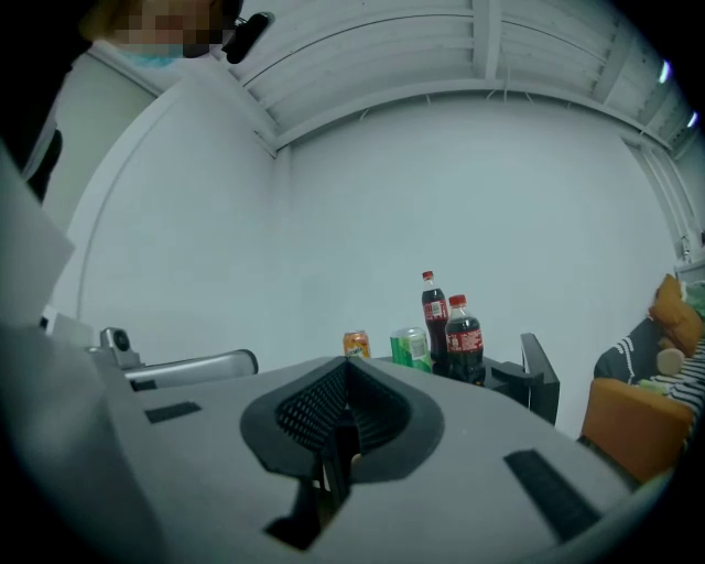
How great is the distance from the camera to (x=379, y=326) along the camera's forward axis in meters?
0.78

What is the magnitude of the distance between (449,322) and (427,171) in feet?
3.09

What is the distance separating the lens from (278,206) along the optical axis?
3.623ft

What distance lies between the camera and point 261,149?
1079 mm

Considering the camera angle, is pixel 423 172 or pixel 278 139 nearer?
pixel 423 172

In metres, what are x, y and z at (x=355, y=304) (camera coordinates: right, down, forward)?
(0.023, 0.149, 0.843)

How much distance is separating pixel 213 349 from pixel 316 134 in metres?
1.76

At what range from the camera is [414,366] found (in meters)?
0.24

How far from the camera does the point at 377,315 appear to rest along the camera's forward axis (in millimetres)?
797

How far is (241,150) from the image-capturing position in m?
0.88

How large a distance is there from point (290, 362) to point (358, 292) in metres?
0.61

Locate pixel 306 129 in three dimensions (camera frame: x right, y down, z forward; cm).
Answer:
(-37.0, -123.4, 110.1)

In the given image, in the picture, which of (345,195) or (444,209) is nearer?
(444,209)

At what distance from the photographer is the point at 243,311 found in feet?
2.53

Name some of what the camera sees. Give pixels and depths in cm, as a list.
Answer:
- orange can (356, 344): 37.0 cm
- cola bottles (464, 337): 22.3 cm
- green can (410, 348): 25.0 cm

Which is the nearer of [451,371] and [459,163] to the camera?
[451,371]

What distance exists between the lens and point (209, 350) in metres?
0.56

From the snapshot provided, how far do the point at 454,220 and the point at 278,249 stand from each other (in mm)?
1054
